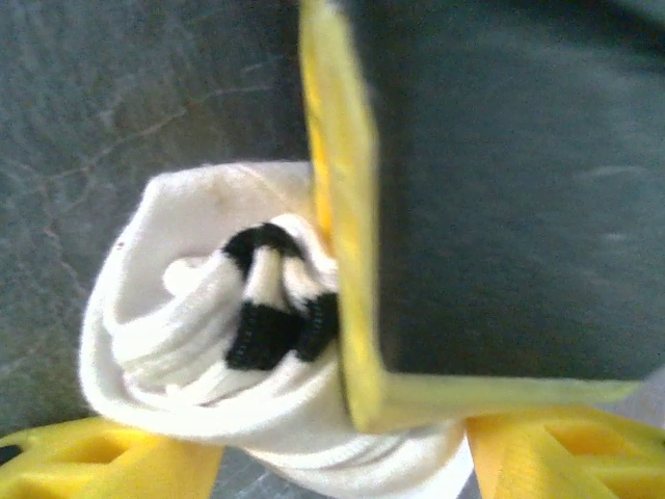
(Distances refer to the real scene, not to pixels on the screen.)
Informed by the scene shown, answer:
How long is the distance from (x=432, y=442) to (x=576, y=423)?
0.03m

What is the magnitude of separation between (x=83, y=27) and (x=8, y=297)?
4.5 centimetres

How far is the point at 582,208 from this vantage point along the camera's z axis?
31mm

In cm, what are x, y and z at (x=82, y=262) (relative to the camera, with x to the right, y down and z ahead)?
(-4.5, 0.3, 7.1)

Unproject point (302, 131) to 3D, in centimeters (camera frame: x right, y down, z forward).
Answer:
(-0.8, -2.6, 9.3)

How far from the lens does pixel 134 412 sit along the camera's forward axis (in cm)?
6.3

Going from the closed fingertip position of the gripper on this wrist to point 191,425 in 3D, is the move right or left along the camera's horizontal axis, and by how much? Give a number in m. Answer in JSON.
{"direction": "left", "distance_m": 0.022}

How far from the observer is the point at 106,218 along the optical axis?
0.236ft

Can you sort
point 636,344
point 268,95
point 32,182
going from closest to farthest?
1. point 636,344
2. point 32,182
3. point 268,95

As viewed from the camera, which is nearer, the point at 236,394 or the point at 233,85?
the point at 236,394

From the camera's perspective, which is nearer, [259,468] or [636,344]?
[636,344]

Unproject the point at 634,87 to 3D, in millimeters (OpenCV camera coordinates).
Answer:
(20, -11, 27)

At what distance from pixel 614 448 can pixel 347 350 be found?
0.154ft

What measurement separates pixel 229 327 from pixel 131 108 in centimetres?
4.3

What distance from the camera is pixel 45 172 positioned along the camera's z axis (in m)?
0.07

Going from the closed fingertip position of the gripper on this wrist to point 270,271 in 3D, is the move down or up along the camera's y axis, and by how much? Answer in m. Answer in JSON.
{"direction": "up", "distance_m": 0.031}

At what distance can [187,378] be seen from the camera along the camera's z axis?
0.199 feet

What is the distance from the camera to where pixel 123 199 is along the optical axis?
0.239ft

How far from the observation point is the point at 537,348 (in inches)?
1.61

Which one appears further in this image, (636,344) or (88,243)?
(88,243)

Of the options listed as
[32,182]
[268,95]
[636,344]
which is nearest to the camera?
[636,344]

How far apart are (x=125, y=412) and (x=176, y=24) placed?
6.7 cm

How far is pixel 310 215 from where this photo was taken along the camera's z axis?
0.242 feet

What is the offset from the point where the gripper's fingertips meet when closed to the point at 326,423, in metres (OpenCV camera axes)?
(-0.002, -0.007, -0.029)

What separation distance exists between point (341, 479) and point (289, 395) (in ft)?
0.09

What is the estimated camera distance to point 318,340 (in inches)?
2.37

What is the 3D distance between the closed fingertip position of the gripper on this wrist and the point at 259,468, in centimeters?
3.2
